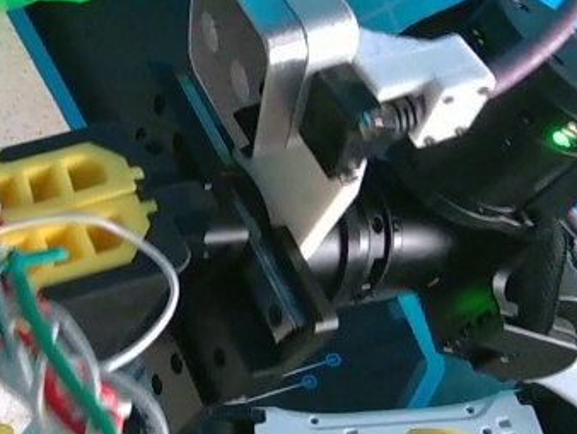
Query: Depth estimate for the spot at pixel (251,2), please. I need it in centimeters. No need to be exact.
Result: 14 centimeters.
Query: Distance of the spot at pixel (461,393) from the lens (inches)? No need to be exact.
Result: 30 inches.
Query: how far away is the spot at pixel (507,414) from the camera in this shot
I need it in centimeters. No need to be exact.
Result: 49 centimeters.
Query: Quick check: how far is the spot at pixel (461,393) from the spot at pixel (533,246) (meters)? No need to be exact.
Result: 0.55 meters.
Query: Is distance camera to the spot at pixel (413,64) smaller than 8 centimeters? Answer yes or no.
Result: No.
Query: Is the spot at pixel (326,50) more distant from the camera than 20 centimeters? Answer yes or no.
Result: No.
